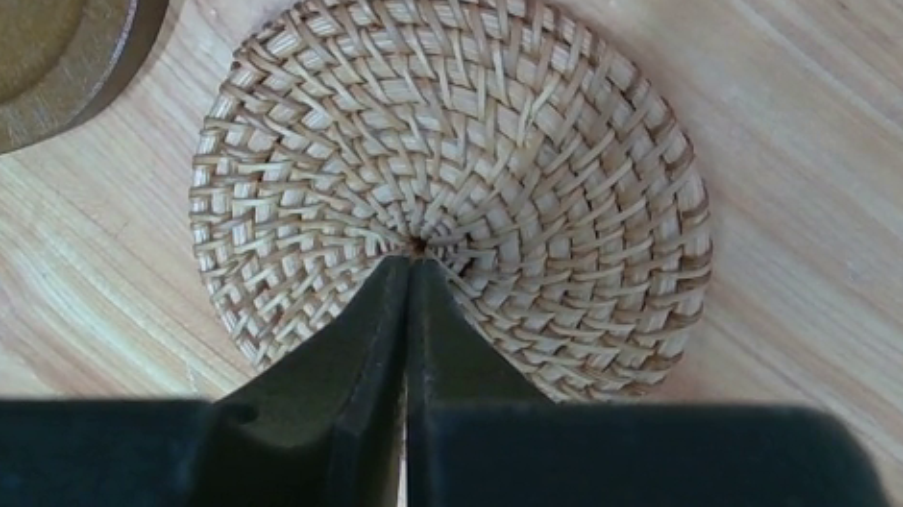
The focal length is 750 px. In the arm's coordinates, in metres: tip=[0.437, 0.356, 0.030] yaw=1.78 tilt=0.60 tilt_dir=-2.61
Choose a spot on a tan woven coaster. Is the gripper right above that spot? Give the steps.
Tan woven coaster: pixel (444, 118)
Going straight down, the gripper lands at: (420, 259)
Offset right in the image ≈ 0.006 m
Offset up in the image ≈ 0.032 m
Image right, in the arm's axes = (cos(yaw), sin(yaw)) = (cos(1.78), sin(1.78)) = (-0.208, 0.978)
Image up, in the arm's axes = (-sin(yaw), cos(yaw)) = (-0.978, -0.208)
Move = offset right * image right + offset up * image up = 0.006 * (-0.208, 0.978) + 0.032 * (-0.978, -0.208) = (-0.033, -0.001) m
Goal = tip + move = (0.437, 0.356) + (-0.033, -0.001) = (0.404, 0.355) m
Distance to move = sqrt((-0.033)^2 + (-0.001)^2) = 0.033 m
Lined up (within 0.02 m)? 0.033 >= 0.02, so no
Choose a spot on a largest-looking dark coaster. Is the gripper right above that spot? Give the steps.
Largest-looking dark coaster: pixel (6, 39)
Going straight down, the gripper lands at: (420, 259)
Offset right in the image ≈ -0.086 m
Offset up in the image ≈ 0.045 m
Image right, in the arm's axes = (cos(yaw), sin(yaw)) = (cos(1.78), sin(1.78)) = (-0.208, 0.978)
Image up, in the arm's axes = (-sin(yaw), cos(yaw)) = (-0.978, -0.208)
Move = offset right * image right + offset up * image up = -0.086 * (-0.208, 0.978) + 0.045 * (-0.978, -0.208) = (-0.026, -0.093) m
Goal = tip + move = (0.437, 0.356) + (-0.026, -0.093) = (0.411, 0.263) m
Distance to move = sqrt((-0.026)^2 + (-0.093)^2) = 0.097 m
Lined up (within 0.02 m)? 0.097 >= 0.02, so no
